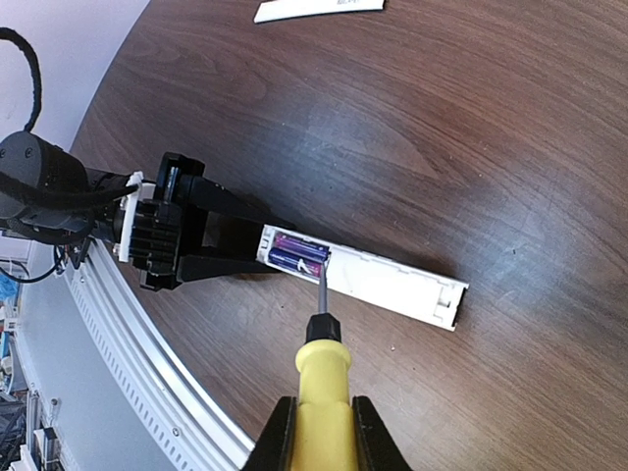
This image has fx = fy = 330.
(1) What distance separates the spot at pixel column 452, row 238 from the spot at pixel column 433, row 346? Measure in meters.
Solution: Approximately 0.07 m
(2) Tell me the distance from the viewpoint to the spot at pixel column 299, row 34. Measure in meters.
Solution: Approximately 0.29 m
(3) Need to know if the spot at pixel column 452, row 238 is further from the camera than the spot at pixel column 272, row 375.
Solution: No
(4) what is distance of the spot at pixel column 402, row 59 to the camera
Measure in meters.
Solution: Approximately 0.24 m
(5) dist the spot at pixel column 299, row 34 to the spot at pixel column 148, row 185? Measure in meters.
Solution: Approximately 0.21 m
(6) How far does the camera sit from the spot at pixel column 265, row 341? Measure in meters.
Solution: Approximately 0.26 m
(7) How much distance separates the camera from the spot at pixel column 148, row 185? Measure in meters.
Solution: Approximately 0.21 m
